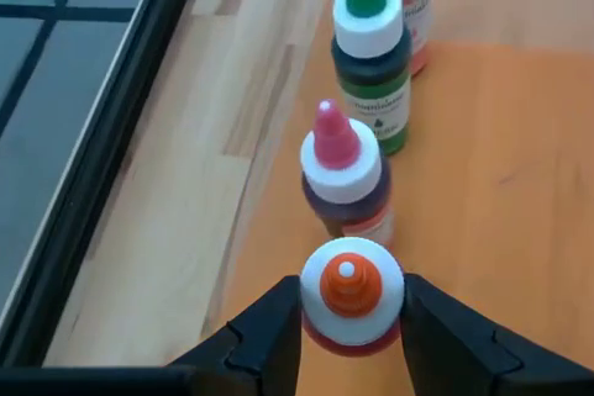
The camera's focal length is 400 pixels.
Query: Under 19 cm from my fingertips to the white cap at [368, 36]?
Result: Yes
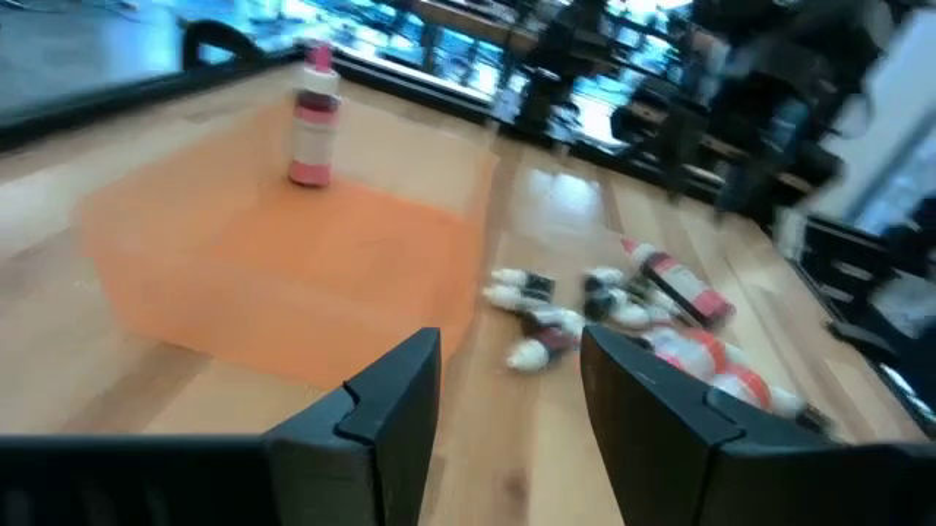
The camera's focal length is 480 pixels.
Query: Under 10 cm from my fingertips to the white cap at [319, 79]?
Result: No
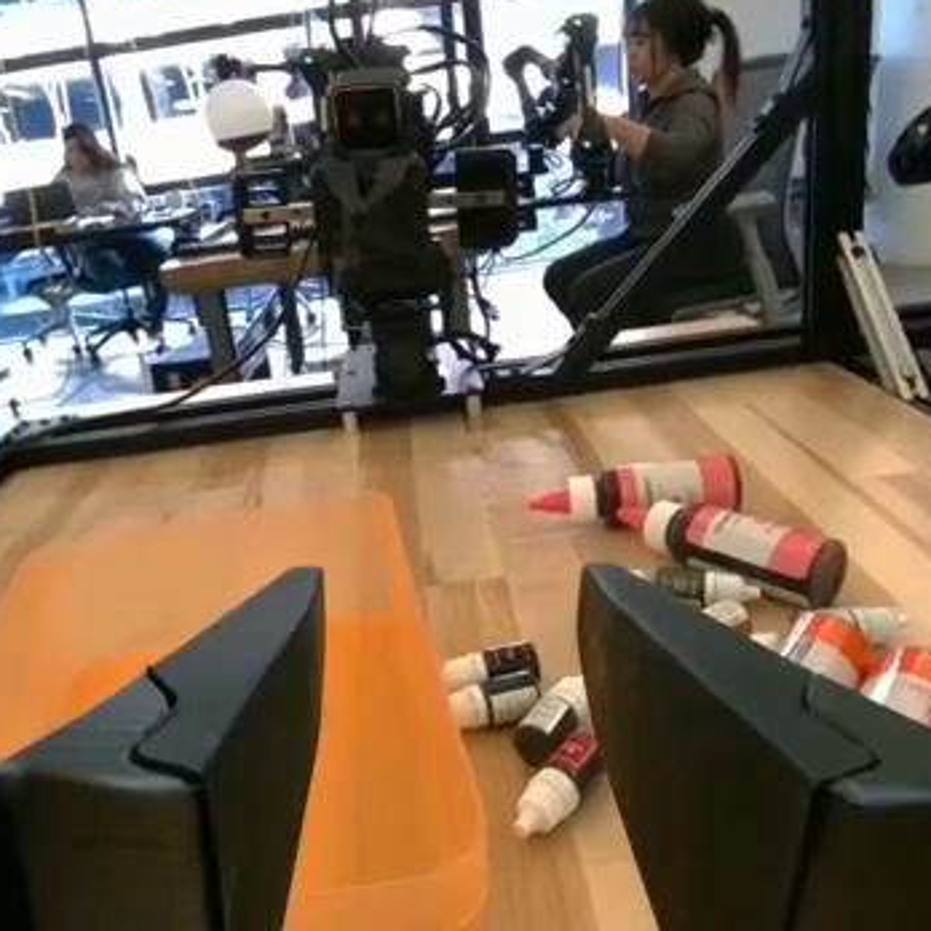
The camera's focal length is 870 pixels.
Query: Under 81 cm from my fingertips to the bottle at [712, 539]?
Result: Yes
